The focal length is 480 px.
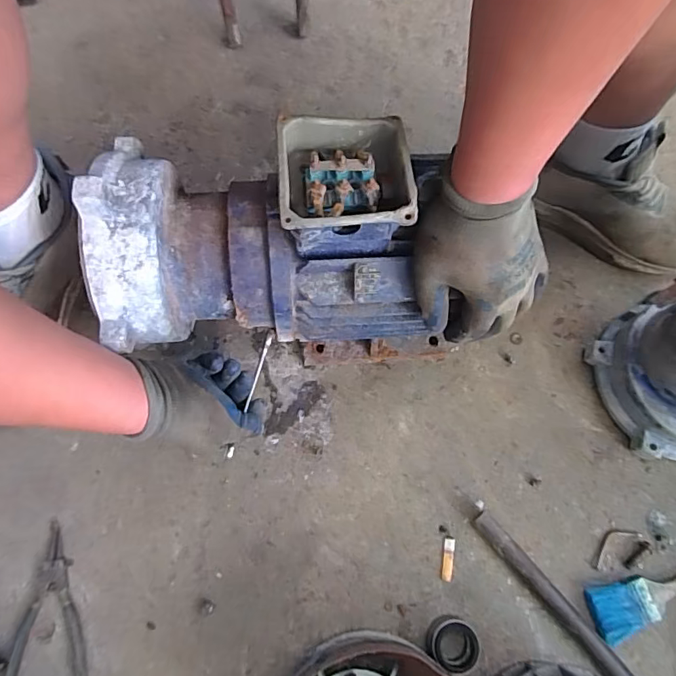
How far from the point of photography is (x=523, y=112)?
277 mm

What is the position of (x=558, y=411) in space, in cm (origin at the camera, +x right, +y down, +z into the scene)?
(25.3, 8.4, 55.4)

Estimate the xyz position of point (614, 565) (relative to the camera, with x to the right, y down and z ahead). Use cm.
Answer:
(28.7, 23.6, 50.6)

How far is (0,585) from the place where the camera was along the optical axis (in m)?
0.48

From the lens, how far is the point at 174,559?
494mm

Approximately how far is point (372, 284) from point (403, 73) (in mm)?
460

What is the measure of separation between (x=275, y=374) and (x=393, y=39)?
0.55 meters

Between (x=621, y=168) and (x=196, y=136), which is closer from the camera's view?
(x=621, y=168)

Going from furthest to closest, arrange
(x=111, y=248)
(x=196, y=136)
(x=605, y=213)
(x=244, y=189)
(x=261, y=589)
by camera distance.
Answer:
(x=196, y=136)
(x=605, y=213)
(x=261, y=589)
(x=244, y=189)
(x=111, y=248)

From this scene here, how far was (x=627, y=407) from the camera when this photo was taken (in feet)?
1.74

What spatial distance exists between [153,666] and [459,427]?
391 millimetres

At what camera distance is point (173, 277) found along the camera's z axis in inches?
17.23

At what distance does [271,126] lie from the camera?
2.229ft

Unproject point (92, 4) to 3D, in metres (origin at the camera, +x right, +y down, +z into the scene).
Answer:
(-0.367, -0.498, 0.706)

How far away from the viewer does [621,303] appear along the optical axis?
60.2cm

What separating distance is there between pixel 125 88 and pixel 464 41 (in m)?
0.52

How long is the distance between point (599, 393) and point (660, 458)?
0.295ft

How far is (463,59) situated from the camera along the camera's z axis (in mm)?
745

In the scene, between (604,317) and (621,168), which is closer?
(621,168)

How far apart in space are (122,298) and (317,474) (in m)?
0.27

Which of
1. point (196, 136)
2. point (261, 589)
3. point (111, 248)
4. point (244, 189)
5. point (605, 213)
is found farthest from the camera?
point (196, 136)

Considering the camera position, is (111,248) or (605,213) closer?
(111,248)

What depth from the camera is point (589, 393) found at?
0.56 metres
